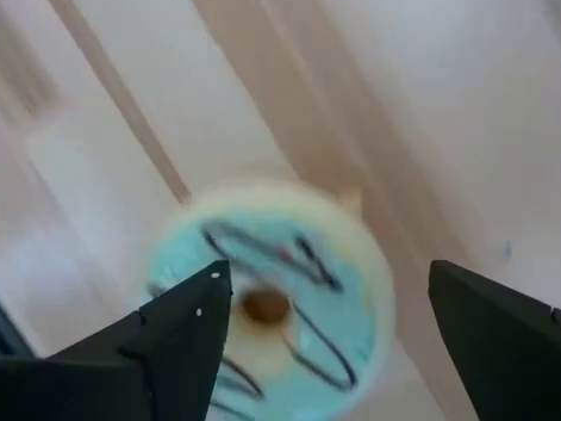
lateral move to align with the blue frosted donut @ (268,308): 0.7 inches to the left.
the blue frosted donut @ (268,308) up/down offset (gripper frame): 0.5 inches down.
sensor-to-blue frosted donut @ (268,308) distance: 4.5 inches.
